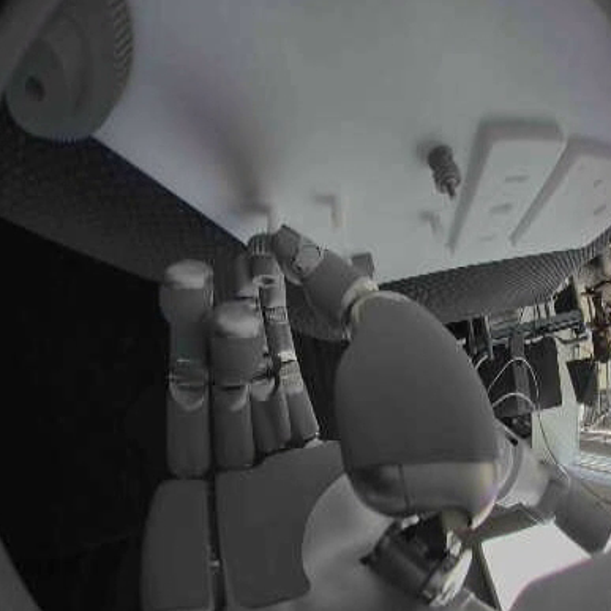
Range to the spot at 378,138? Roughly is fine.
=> Roughly 85 millimeters.
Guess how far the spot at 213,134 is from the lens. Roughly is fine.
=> Roughly 80 millimeters.
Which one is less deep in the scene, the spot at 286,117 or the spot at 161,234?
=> The spot at 286,117.
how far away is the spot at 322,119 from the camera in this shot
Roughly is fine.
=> Roughly 78 millimeters.
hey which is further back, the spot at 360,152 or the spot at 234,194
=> The spot at 234,194.
